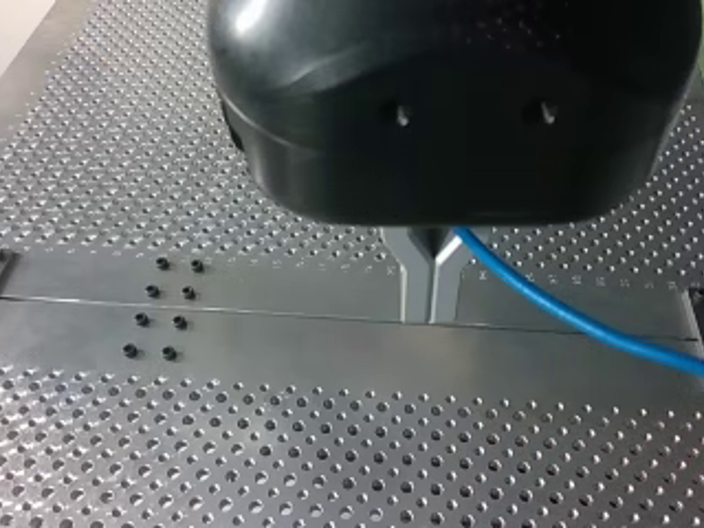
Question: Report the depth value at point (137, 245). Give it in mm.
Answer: 602

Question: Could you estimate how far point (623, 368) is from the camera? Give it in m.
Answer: 0.508

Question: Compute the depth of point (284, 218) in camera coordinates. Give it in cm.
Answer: 62.3

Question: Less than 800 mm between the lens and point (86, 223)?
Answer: Yes

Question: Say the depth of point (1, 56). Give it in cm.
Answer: 179.5

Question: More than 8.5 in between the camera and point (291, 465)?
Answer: Yes

